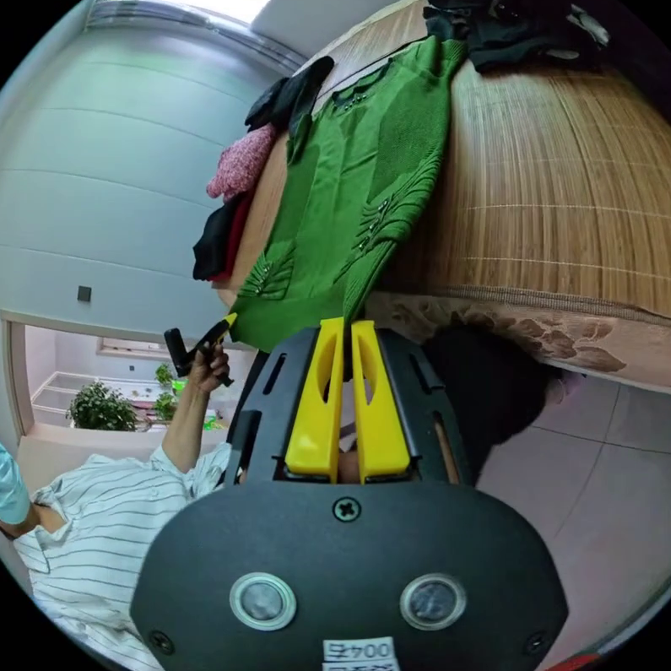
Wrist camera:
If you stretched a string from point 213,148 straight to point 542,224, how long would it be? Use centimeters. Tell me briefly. approx 233.3 cm
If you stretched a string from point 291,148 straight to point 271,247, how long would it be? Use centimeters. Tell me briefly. approx 36.2 cm
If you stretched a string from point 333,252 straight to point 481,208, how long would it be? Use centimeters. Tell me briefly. approx 27.3 cm
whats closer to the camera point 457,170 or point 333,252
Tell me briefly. Point 457,170 is nearer.
